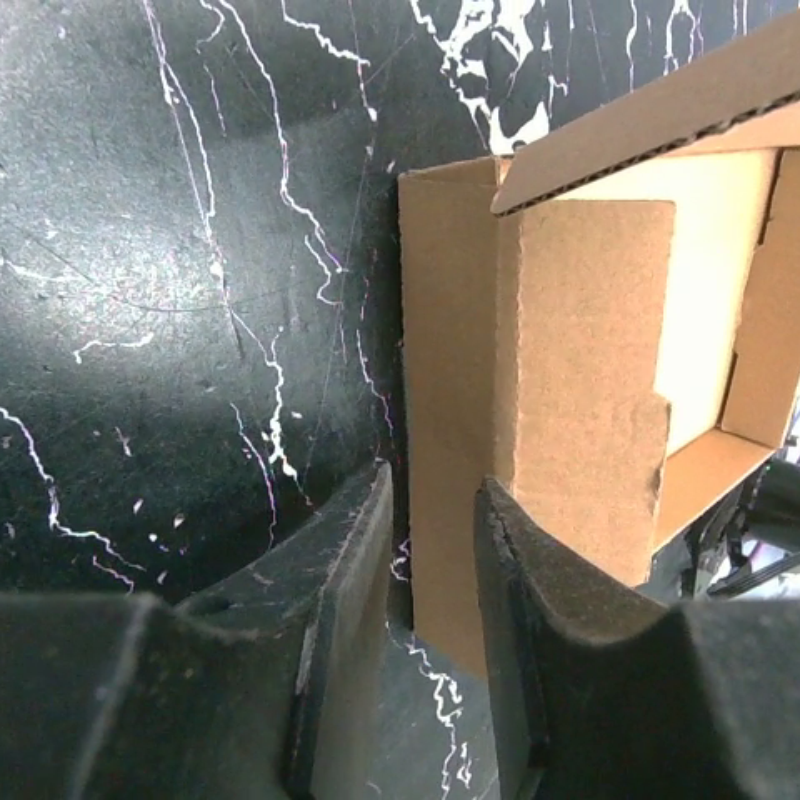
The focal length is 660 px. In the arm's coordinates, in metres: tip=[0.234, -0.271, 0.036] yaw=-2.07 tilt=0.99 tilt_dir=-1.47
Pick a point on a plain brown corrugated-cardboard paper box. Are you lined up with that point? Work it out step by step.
Plain brown corrugated-cardboard paper box: pixel (614, 287)
Going straight down, the gripper lands at: (368, 462)
Error right in the image ~ 0.020 m
Error up in the image ~ 0.046 m
Image right, in the arm's axes = (cos(yaw), sin(yaw)) = (cos(-2.07), sin(-2.07)) = (-0.479, -0.878)
Image up, in the arm's axes = (-sin(yaw), cos(yaw)) = (0.878, -0.479)
Move = error right * image right + error up * image up = 0.020 * (-0.479, -0.878) + 0.046 * (0.878, -0.479) = (0.031, -0.040) m
Target = tip + move = (0.234, -0.271) + (0.031, -0.040) = (0.265, -0.311) m
Distance to move = sqrt(0.031**2 + (-0.040)**2) = 0.051 m
Lined up (within 0.02 m)? 0.051 >= 0.02, so no
